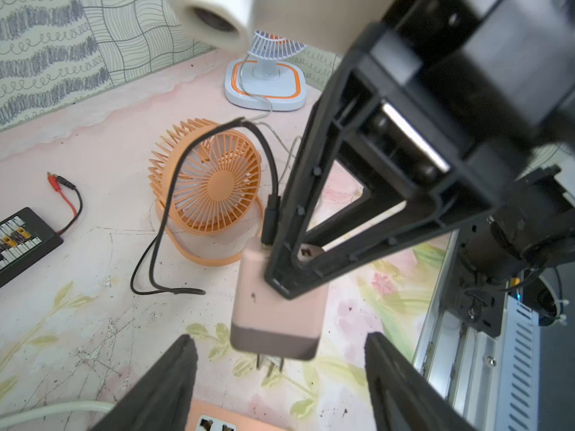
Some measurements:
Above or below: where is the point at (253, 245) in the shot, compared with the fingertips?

Above.

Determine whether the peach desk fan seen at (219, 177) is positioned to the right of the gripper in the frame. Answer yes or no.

no

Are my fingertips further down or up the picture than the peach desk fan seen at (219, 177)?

Down.

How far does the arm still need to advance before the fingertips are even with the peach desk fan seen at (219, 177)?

Roughly 21.0 cm.

